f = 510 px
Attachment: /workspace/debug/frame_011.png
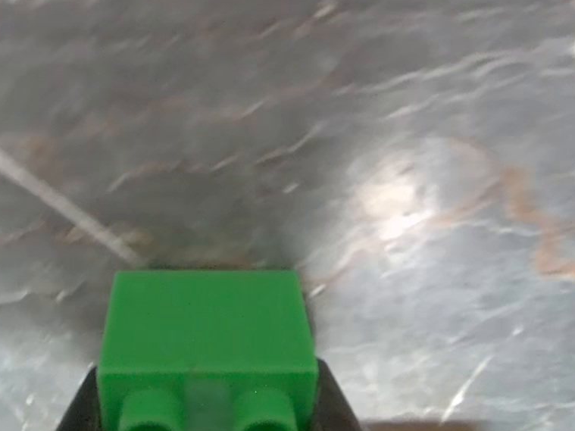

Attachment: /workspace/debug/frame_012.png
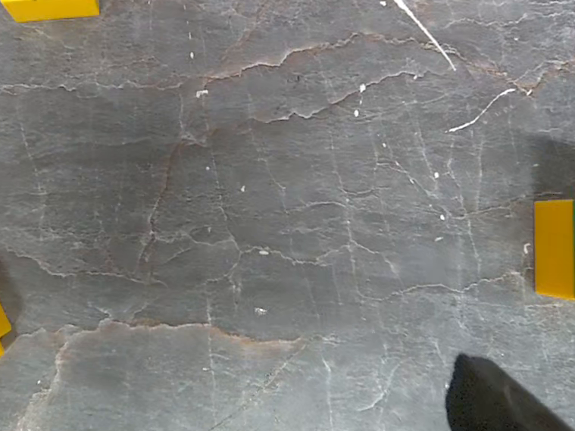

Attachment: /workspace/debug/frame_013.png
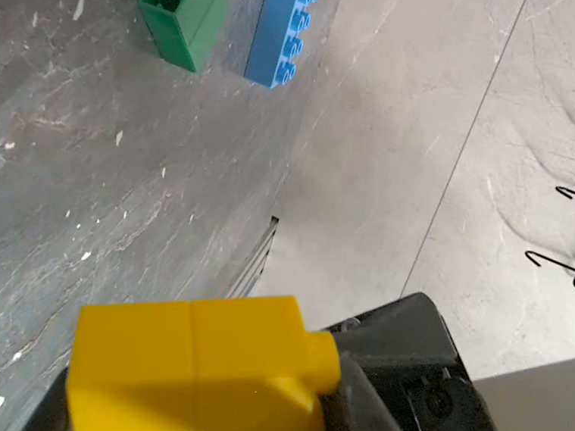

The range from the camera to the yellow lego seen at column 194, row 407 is 9 cm.
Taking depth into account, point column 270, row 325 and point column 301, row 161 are 58 cm apart.
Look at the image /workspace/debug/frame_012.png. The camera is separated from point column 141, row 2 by 18 cm.
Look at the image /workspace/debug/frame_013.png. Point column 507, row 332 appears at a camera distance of 67 cm.
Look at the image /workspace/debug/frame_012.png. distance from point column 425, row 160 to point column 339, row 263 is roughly 5 cm
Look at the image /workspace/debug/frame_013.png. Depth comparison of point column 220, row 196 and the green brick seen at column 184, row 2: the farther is point column 220, row 196.
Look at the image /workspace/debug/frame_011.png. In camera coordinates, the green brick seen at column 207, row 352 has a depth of 8 cm.
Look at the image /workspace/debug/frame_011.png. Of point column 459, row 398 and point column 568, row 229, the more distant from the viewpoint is point column 459, row 398.
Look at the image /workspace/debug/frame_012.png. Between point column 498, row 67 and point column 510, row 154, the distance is 3 cm.
